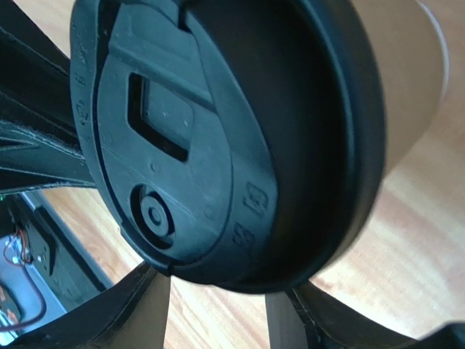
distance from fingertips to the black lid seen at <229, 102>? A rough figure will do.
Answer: The black lid seen at <229, 102> is 9 cm away.
